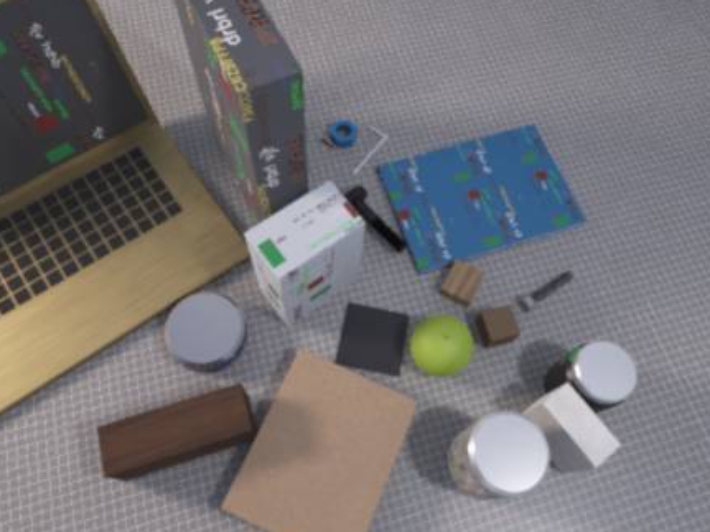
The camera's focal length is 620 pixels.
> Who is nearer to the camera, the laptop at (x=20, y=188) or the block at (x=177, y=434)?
the block
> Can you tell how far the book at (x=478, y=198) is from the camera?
0.770m
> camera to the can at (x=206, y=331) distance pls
0.669m
